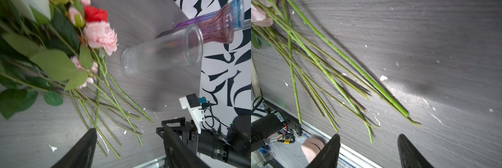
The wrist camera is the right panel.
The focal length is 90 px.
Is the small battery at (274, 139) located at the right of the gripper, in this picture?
no
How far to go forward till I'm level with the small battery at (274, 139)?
around 14.3 centimetres
